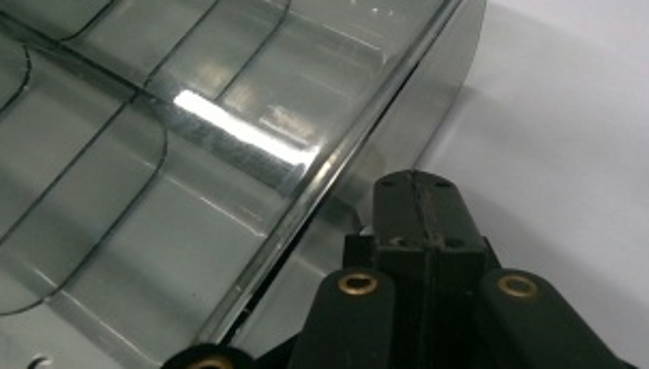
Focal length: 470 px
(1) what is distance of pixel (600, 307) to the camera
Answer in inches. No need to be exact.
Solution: 7
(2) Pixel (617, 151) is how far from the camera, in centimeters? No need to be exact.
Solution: 20
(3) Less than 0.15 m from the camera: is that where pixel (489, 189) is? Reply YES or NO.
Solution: NO
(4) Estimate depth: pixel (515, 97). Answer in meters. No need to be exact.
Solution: 0.22
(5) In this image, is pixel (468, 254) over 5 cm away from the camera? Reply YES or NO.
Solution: YES
